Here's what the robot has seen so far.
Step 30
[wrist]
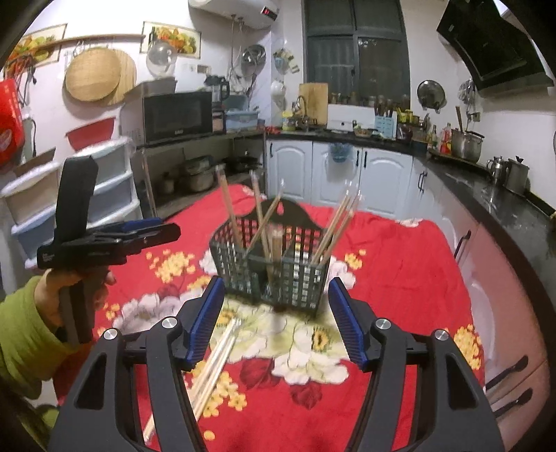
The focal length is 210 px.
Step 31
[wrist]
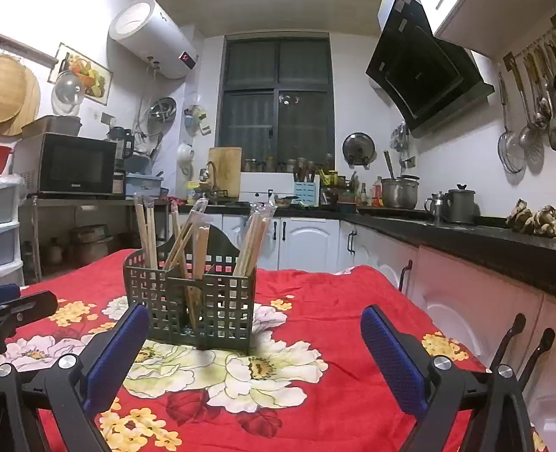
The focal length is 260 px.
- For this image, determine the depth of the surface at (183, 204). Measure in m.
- 1.875 m
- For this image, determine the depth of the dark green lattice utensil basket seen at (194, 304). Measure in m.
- 0.312 m
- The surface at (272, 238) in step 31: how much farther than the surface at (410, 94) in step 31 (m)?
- 0.508 m
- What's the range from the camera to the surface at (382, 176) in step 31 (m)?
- 2.207 m
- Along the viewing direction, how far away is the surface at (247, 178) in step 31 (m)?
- 2.377 m
